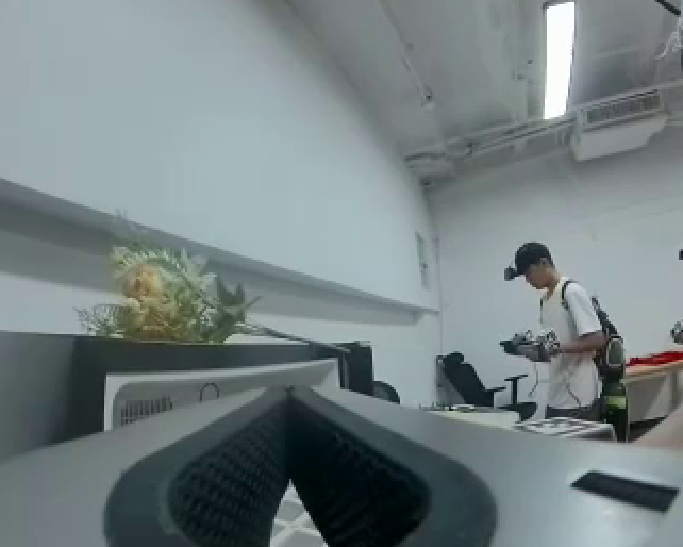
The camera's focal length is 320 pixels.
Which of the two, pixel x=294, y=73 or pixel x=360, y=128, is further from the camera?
pixel x=360, y=128
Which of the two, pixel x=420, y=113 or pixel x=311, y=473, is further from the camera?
pixel x=420, y=113
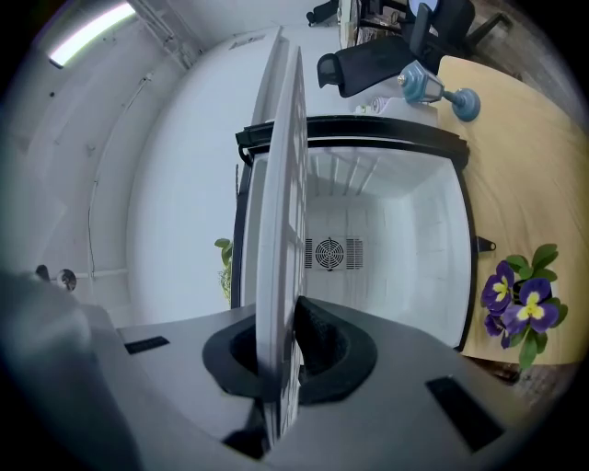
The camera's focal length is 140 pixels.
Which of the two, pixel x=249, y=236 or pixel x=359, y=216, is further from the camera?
pixel x=359, y=216
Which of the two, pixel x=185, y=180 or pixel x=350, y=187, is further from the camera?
pixel x=185, y=180
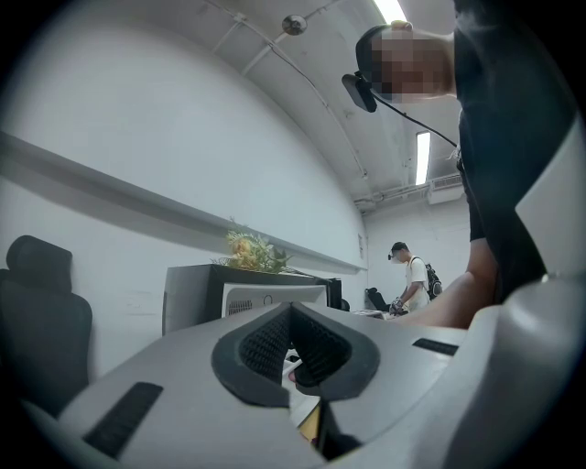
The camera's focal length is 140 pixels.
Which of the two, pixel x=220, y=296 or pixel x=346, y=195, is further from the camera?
pixel x=346, y=195
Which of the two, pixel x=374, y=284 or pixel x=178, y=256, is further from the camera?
pixel x=374, y=284
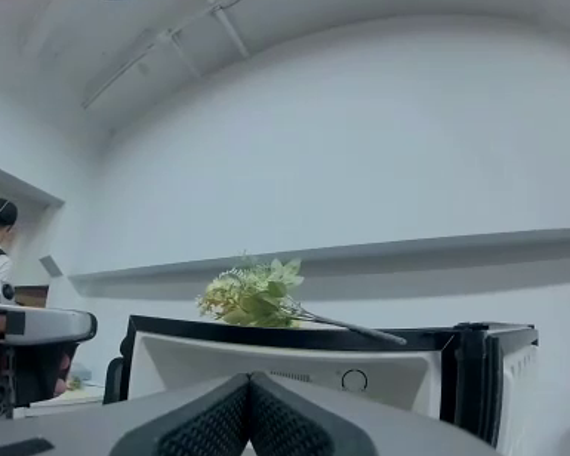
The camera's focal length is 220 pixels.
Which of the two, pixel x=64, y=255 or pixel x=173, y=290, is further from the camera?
pixel x=64, y=255
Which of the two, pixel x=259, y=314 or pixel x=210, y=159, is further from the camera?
pixel x=210, y=159
